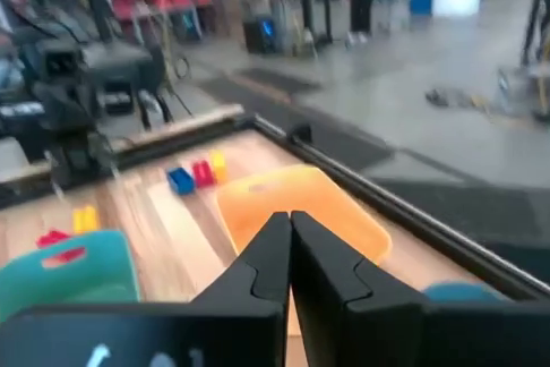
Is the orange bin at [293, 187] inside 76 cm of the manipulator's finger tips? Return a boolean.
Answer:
true
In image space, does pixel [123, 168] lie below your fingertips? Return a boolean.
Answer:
False.
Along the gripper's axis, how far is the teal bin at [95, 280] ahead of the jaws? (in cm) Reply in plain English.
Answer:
The remaining forward travel before the fingers are even with the teal bin at [95, 280] is 26.5 cm.
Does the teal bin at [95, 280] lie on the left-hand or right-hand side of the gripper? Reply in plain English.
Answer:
To line up with the teal bin at [95, 280], the gripper must shift left.
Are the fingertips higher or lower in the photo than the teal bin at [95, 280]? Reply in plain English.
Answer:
In the photo, the fingertips appear higher than the teal bin at [95, 280].
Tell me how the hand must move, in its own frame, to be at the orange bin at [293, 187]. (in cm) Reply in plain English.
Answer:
The hand-frame displacement from the fingertips to the orange bin at [293, 187] is 4.2 cm right, 15.3 cm down and 36.4 cm forward.
